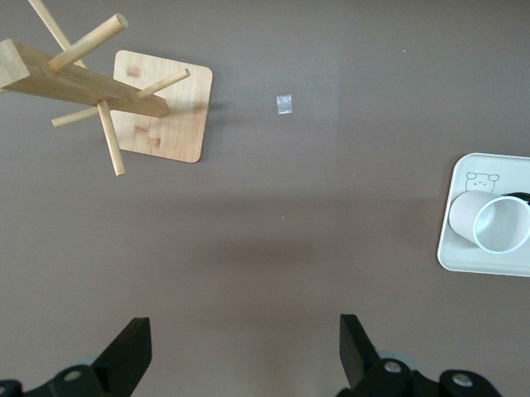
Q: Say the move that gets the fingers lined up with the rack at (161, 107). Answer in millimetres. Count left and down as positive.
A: 156, -180
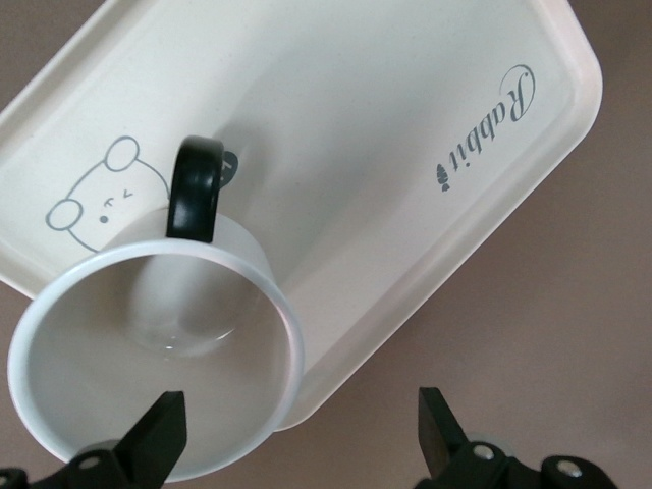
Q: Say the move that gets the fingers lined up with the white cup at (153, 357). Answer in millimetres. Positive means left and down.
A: 84, 0
